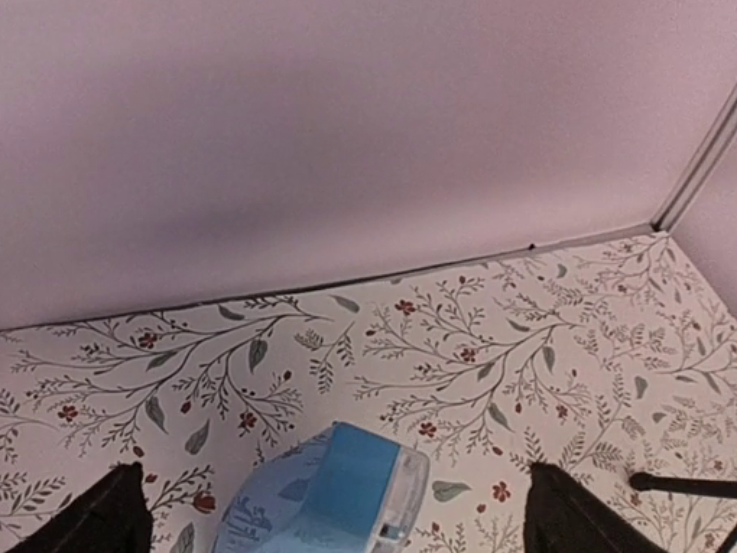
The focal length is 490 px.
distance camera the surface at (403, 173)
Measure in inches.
Approx. 16.4 in

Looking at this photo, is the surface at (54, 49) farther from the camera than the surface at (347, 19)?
No

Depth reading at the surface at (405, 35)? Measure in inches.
Approx. 12.3 in

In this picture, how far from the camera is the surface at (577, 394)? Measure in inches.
Approx. 17.5 in

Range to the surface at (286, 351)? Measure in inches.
Approx. 16.2 in

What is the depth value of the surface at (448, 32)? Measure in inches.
Approx. 12.7 in

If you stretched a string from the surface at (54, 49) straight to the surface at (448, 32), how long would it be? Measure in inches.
Approx. 10.4 in

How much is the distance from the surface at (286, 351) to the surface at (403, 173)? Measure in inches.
Approx. 7.2 in

